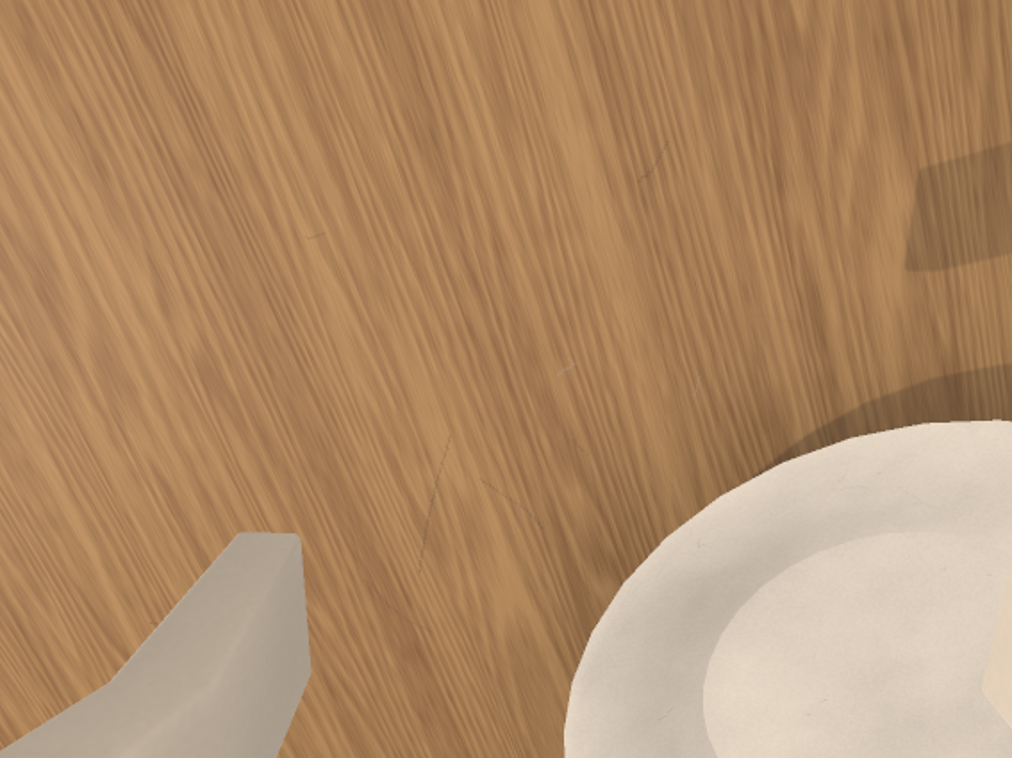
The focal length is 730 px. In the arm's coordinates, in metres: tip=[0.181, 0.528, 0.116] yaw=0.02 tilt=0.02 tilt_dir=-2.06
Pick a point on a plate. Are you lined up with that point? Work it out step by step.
Plate: at (837, 601)
Spot straight below the gripper: (596, 352)
Offset right in the picture ≈ 0.067 m
Offset up in the picture ≈ -0.066 m
Picture right, in the arm's axes = (cos(yaw), sin(yaw)) = (cos(0.02), sin(0.02)) = (1.000, 0.020)
Picture up, in the arm's axes = (-sin(yaw), cos(yaw)) = (-0.020, 1.000)
Move = offset right × picture right + offset up × picture up = 0.067 × (1.000, 0.020) + (-0.066) × (-0.020, 1.000) = (0.068, -0.065) m
Target = tip + move = (0.181, 0.528) + (0.068, -0.065) = (0.249, 0.463) m
Distance to move = √(0.068² + (-0.065)²) = 0.094 m
Lined up (within 0.02 m)? 0.094 ≥ 0.02, so no
